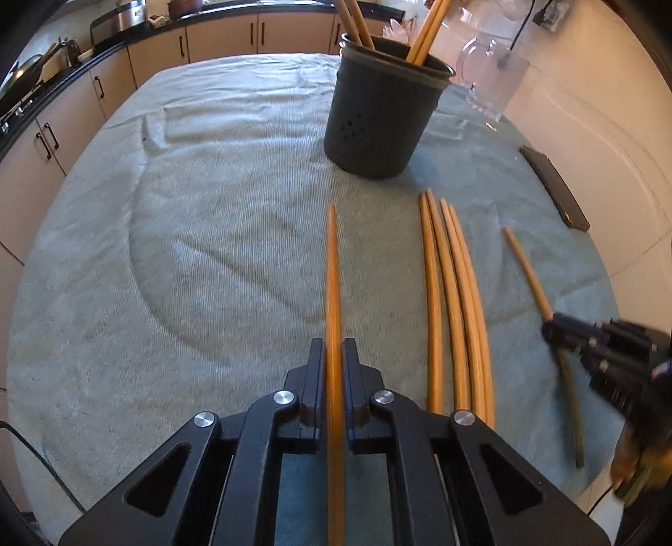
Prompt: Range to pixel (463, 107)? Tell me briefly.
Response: From where the picture was taken, pixel (463, 107) is about 325 mm away.

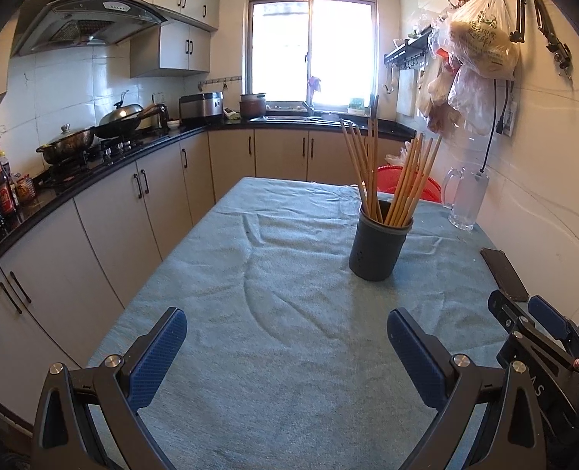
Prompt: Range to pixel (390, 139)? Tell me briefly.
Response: From where the picture was taken, pixel (390, 139) is about 1351 mm away.

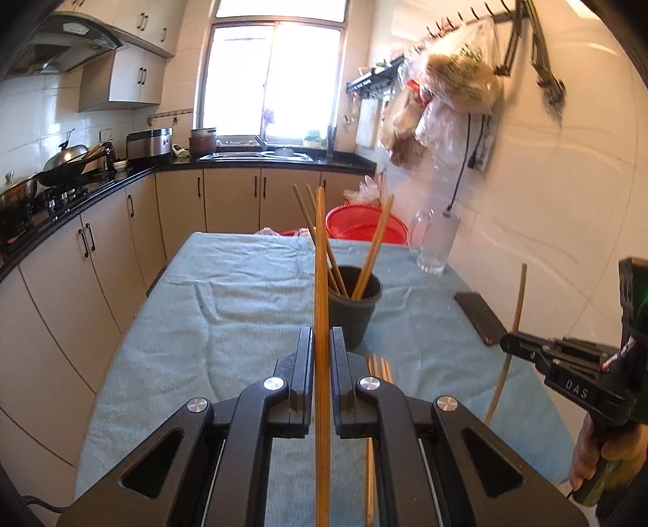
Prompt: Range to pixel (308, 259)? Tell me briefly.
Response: From where the picture was taken, pixel (308, 259) is about 560 mm away.

